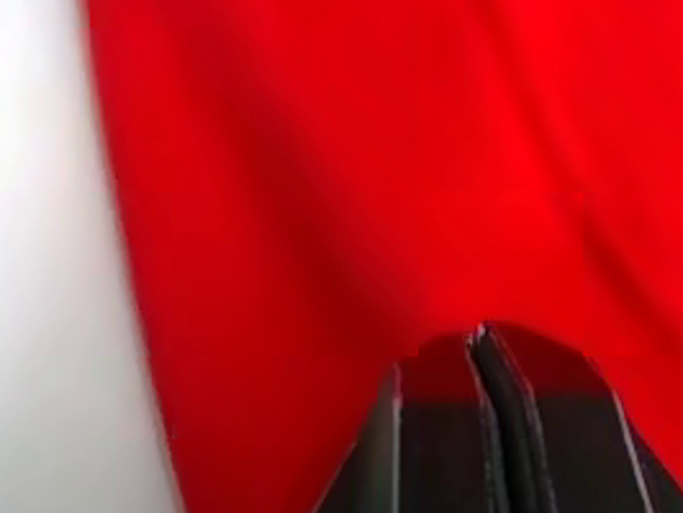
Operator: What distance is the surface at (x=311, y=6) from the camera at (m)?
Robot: Somewhere near 0.128 meters.
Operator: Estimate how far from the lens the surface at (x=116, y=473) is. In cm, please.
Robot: 11.5 centimeters.
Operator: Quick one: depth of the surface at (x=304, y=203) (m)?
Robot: The depth is 0.116 meters.
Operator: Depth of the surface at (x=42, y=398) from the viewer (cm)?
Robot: About 12.0 centimeters.
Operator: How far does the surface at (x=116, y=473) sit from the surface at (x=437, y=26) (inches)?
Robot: Approximately 2.6 inches.
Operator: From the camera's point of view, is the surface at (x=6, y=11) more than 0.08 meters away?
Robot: Yes
